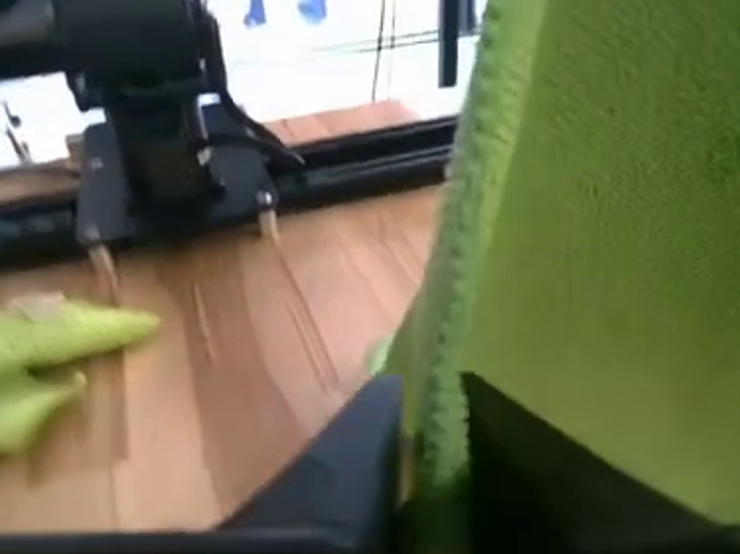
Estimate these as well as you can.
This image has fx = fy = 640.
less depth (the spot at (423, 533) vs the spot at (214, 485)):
the spot at (423, 533)
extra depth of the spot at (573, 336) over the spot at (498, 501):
56 mm
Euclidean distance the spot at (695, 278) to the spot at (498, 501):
75 mm
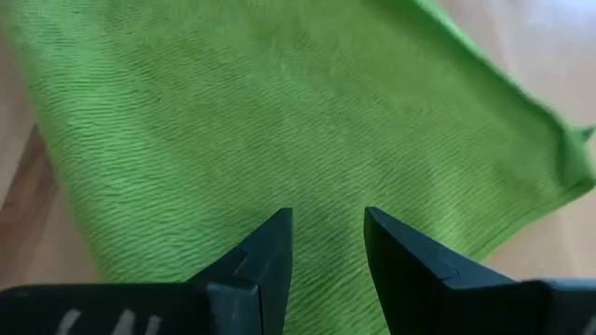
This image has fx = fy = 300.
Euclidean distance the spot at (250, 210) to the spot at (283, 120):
42 mm
